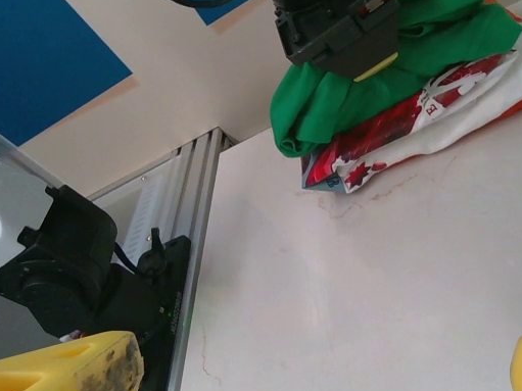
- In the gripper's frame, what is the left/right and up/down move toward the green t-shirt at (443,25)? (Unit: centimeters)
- The sideways and vertical offset from the gripper's axis to the green t-shirt at (443,25) is 8.2 centimeters to the right and 6.2 centimeters up.
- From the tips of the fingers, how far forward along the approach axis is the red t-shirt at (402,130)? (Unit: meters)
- About 0.241 meters.
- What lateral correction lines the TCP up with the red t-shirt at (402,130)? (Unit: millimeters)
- Roughly 61 millimeters to the right for the red t-shirt at (402,130).
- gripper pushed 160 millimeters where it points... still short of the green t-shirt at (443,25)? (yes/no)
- Yes
